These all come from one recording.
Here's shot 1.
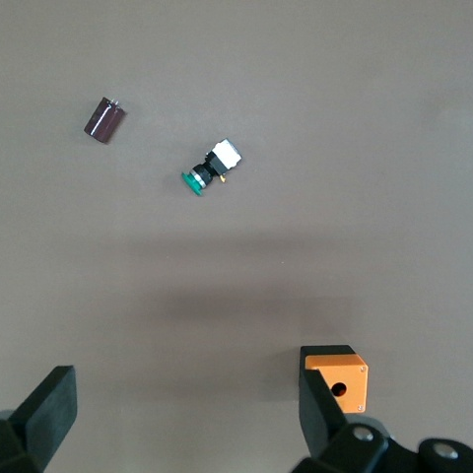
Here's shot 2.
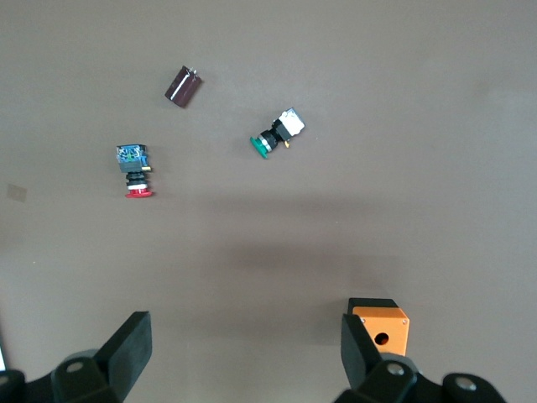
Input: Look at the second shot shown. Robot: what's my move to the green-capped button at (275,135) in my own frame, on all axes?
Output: 2.1 centimetres right, 12.1 centimetres up and 32.8 centimetres forward in the gripper frame.
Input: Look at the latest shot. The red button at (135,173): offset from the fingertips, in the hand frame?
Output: 18.9 centimetres left, 6.6 centimetres up and 33.3 centimetres forward to get there.
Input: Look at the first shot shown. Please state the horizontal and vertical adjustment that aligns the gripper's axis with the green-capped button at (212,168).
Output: Translate 0.9 centimetres right and 11.0 centimetres up.
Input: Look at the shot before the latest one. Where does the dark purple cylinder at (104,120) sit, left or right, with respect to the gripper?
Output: Going by the photo, left.
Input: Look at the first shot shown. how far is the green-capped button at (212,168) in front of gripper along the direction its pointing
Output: 35.5 centimetres ahead.
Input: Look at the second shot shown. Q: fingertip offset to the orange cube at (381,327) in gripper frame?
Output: You'd move 18.1 centimetres right, 16.6 centimetres down and 30.6 centimetres forward.
